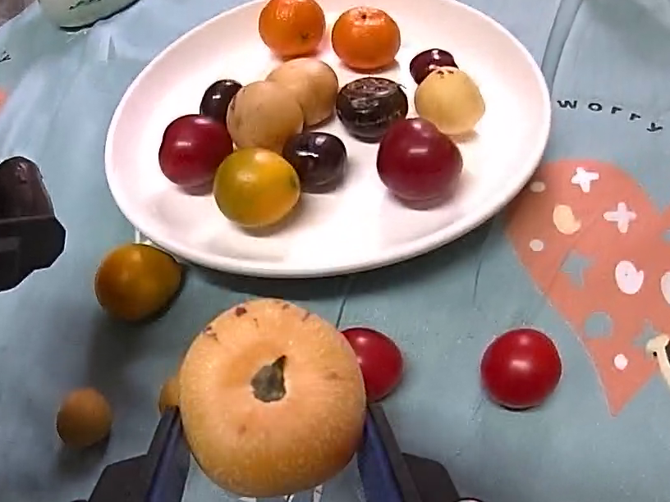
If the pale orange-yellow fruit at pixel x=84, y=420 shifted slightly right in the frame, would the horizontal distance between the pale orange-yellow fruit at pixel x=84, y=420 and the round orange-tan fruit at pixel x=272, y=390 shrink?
Yes.

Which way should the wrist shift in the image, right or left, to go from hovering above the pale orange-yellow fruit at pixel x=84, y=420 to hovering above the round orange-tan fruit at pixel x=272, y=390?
Right.

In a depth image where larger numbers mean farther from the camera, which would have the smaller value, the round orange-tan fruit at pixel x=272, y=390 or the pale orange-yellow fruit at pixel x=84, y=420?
The round orange-tan fruit.

